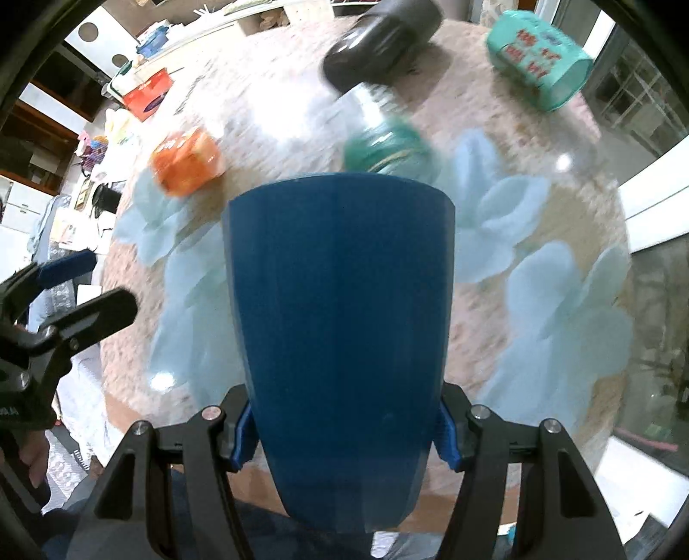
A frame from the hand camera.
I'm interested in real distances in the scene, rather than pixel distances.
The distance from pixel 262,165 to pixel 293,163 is 30 mm.
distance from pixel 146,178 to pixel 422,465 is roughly 389 mm
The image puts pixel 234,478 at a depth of 190 mm.
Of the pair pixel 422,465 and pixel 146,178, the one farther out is pixel 146,178.
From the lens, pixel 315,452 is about 66 mm away.
